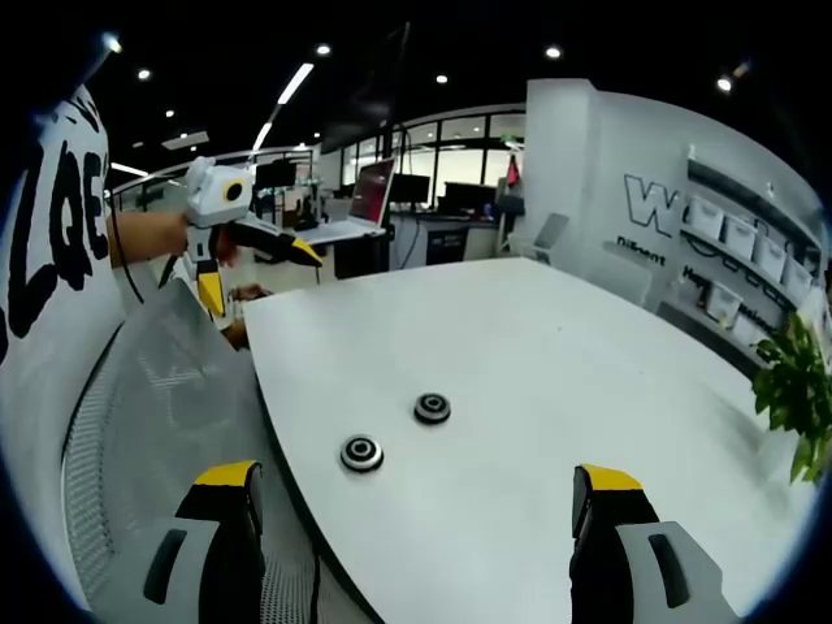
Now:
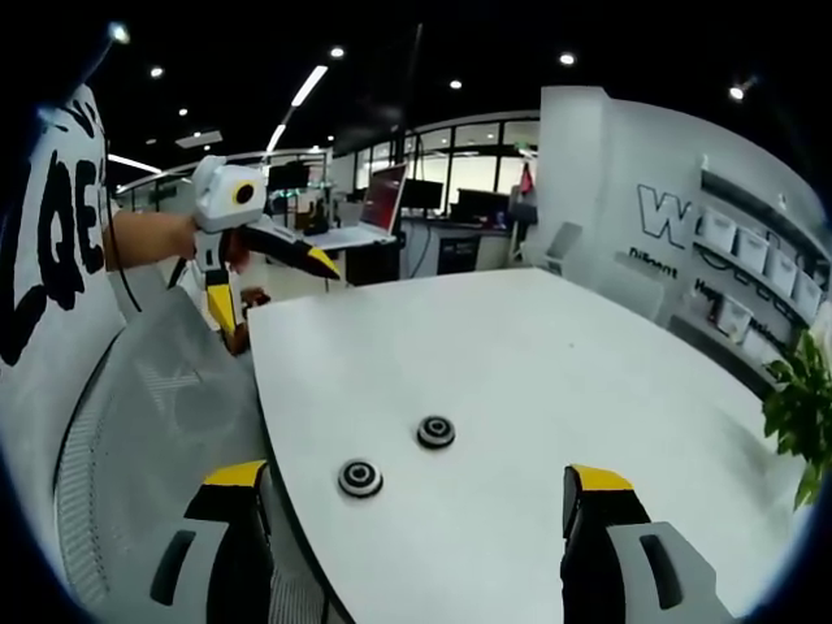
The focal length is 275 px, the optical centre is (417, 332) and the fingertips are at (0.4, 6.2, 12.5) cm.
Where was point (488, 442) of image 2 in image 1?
[482, 418]
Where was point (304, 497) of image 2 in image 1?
[307, 472]
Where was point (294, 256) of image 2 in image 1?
[280, 249]
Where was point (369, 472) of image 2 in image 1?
[370, 447]
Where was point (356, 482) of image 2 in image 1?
[358, 457]
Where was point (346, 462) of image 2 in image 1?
[348, 437]
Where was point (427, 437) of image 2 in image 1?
[423, 413]
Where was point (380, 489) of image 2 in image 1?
[381, 463]
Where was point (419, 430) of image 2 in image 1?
[416, 407]
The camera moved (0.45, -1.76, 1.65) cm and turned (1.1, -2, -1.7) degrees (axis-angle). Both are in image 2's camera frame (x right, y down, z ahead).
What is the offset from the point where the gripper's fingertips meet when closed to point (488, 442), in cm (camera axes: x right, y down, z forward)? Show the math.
Match in image 1: (482, 418)
Lens distortion: too large to triangulate
Estimated depth: about 30.8 cm
Right of the camera: about 8.5 cm
Down from the camera: about 13.4 cm
Offset = (right, down, depth) - fingertips = (8.5, 13.4, 30.8) - (0.4, 6.2, 12.5) = (8.1, 7.2, 18.3) cm
Would the fingertips close on that exact spot? no
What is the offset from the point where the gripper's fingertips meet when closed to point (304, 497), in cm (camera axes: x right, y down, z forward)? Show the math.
Match in image 1: (307, 472)
Lens distortion: too large to triangulate
Estimated depth: about 22.1 cm
Right of the camera: about -11.2 cm
Down from the camera: about 16.4 cm
Offset = (right, down, depth) - fingertips = (-11.2, 16.4, 22.1) - (0.4, 6.2, 12.5) = (-11.6, 10.2, 9.6) cm
Would the fingertips close on that exact spot? no
